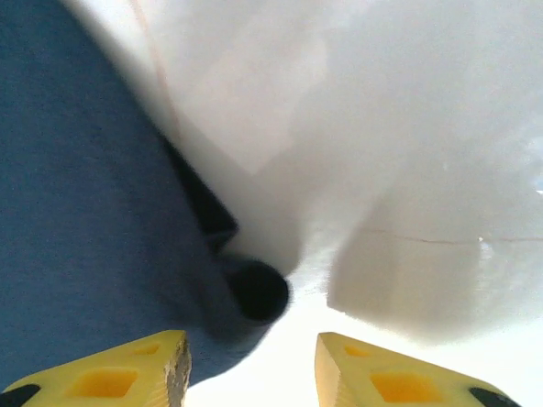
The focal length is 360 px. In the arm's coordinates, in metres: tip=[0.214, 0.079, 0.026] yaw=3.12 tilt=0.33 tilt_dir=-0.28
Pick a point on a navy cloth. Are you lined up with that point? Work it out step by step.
Navy cloth: pixel (85, 254)
Where the gripper would land: (263, 325)
Gap right in the image ≈ -0.064 m
Gap up in the image ≈ 0.011 m
Image right, in the arm's axes = (cos(yaw), sin(yaw)) = (cos(3.12), sin(3.12)) = (-1.000, 0.022)
Image up, in the arm's axes = (-sin(yaw), cos(yaw)) = (-0.022, -1.000)
Move = gap right * image right + gap up * image up = -0.064 * (-1.000, 0.022) + 0.011 * (-0.022, -1.000) = (0.064, -0.012) m
New position = tip + move = (0.214, 0.079) + (0.064, -0.012) = (0.278, 0.067) m
Distance to move = sqrt(0.064^2 + (-0.012)^2) = 0.065 m
Lined up (within 0.02 m)? 0.065 >= 0.02, so no
